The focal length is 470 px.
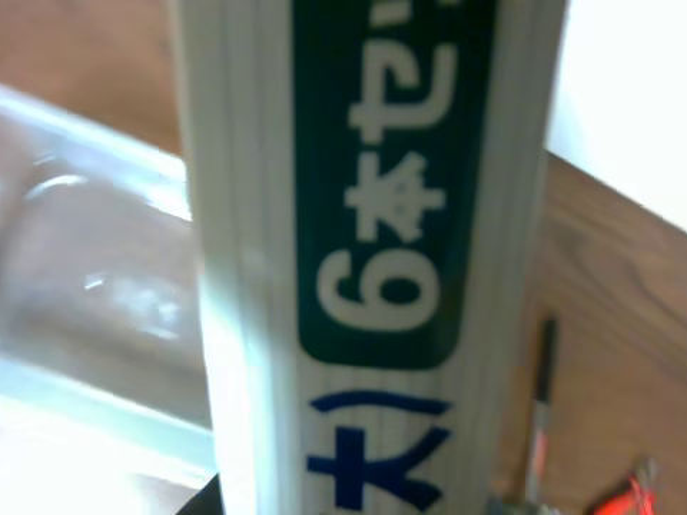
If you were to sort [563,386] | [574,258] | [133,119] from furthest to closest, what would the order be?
[574,258] > [563,386] > [133,119]

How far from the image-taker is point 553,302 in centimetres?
45.6

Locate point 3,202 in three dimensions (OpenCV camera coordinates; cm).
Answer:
(-28.1, -4.6, 37.6)

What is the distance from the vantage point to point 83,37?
1.364 feet

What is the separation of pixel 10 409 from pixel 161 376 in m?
0.111

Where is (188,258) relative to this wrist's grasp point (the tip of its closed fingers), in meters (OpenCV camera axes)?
(-0.132, -0.034, 0.303)

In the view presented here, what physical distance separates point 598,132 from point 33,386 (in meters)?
0.529

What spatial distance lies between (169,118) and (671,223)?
52.7 centimetres

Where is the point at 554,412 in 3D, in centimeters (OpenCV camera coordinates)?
(19.7, 14.5, 43.4)

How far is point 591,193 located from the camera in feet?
1.603

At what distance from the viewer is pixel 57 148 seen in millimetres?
393

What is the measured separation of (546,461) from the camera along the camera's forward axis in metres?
0.424

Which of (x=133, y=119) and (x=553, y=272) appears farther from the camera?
(x=553, y=272)

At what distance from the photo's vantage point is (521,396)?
1.415 ft

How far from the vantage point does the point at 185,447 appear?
36.9cm

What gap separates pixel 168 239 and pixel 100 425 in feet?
0.515

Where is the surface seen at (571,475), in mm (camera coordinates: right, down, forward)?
(209, 200, 426)

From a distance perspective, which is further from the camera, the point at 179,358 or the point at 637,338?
the point at 637,338

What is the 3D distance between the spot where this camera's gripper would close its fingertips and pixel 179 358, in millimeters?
319

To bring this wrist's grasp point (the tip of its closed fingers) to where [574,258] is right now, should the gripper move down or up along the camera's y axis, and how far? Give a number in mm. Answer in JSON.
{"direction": "up", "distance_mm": 34}

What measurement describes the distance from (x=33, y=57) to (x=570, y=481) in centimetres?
61.6

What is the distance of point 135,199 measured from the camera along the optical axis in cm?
39.7

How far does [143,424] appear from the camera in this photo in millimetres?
366

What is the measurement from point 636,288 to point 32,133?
0.591m

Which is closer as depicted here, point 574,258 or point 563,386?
point 563,386

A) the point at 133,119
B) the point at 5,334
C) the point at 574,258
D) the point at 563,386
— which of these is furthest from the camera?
the point at 574,258

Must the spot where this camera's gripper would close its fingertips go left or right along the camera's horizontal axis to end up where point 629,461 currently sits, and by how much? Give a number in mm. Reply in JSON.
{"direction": "right", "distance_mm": 271}
